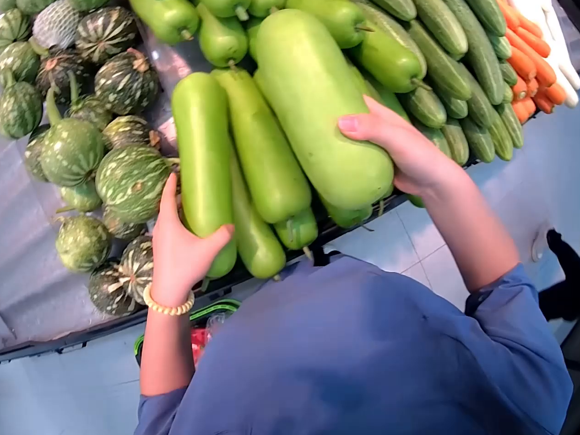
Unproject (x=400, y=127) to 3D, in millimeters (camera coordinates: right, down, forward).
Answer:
(87, -68, 200)

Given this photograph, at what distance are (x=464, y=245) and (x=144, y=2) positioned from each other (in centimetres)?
51.5

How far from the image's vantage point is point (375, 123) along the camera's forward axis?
19.7 centimetres

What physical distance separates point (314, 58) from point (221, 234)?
205 millimetres

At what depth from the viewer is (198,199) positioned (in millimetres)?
321

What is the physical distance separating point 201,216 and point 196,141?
0.302 ft

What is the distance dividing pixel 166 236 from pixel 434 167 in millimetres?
276

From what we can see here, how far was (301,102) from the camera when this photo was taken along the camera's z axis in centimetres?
21.4

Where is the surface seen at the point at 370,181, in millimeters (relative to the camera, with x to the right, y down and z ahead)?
(65, -28, 219)

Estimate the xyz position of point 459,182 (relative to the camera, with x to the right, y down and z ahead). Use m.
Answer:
(0.159, -0.029, 0.227)

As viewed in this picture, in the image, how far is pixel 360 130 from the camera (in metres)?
0.199

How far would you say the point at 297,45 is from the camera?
202 mm

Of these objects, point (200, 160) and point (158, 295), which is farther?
point (200, 160)

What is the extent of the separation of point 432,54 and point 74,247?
24.50 inches

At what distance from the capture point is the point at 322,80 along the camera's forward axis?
0.676 ft

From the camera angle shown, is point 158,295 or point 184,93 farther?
point 184,93

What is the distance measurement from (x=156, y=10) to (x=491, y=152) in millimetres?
610

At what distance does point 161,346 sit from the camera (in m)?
0.285

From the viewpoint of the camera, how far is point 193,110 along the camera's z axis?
31.5cm

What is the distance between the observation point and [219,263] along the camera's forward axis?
1.070 ft
